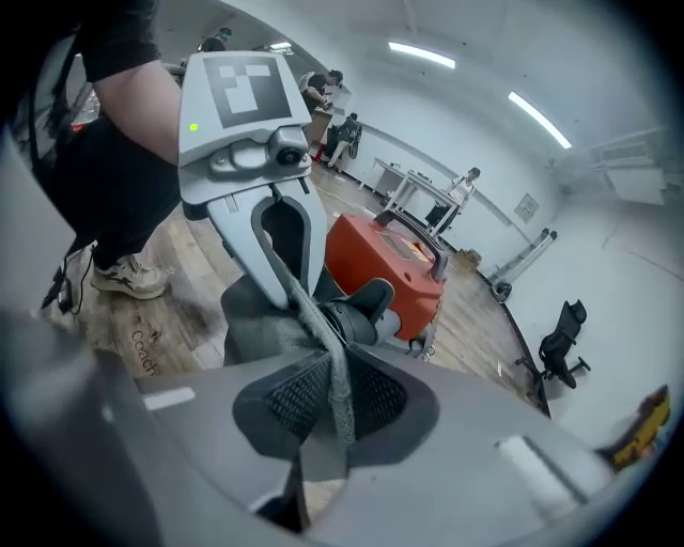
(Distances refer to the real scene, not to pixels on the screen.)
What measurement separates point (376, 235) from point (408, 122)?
15.106 ft

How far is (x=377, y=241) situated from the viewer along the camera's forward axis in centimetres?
19.4

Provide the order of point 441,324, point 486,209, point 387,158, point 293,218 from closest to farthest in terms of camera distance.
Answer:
point 293,218 → point 441,324 → point 486,209 → point 387,158

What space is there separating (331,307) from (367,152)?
4766 millimetres

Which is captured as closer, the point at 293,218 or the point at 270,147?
the point at 270,147

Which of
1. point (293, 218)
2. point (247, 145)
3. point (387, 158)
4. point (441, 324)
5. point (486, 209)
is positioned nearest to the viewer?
point (247, 145)

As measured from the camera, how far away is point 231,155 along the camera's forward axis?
0.263 ft

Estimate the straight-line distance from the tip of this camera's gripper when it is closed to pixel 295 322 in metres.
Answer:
0.033

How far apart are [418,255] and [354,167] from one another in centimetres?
467.1

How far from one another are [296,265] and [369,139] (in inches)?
190.19

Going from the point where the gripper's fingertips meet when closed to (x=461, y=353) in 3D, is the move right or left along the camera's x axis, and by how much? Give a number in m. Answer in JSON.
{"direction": "right", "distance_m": 0.787}

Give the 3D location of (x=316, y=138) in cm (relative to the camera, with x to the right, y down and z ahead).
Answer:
(-69.5, -349.3, 371.0)

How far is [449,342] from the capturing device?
865mm

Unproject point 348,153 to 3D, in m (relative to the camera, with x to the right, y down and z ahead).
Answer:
(0.168, -2.834, 3.574)

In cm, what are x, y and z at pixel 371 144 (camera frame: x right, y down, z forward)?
(76.2, -317.4, 360.7)

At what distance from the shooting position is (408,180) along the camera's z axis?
2.134 m

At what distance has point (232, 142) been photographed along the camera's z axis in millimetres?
77

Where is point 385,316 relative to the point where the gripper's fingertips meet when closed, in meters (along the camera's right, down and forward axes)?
(0.054, 0.003, 0.061)

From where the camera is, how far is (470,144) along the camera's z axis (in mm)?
2487

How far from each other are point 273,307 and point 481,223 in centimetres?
456.4

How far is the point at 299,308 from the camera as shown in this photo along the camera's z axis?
0.120 metres

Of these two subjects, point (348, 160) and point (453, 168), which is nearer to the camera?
point (453, 168)

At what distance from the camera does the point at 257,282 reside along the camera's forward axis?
0.351ft

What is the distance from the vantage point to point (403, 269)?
0.557ft

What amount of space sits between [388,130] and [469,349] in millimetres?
4617

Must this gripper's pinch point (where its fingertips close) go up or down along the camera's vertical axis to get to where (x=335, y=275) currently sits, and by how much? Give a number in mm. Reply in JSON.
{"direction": "up", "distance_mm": 41}

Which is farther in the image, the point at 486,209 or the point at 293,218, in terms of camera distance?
the point at 486,209
